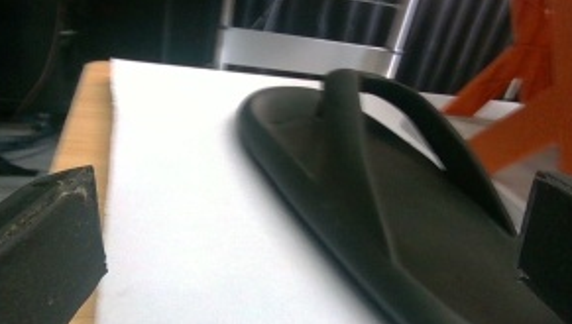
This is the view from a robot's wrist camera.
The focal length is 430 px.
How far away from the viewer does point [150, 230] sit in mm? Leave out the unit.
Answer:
204
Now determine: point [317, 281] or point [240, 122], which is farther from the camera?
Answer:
point [240, 122]
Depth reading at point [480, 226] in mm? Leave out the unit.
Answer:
224
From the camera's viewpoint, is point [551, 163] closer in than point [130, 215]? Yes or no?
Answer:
No.
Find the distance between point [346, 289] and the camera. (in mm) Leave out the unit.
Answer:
197
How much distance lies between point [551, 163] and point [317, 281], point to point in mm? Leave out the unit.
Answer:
265
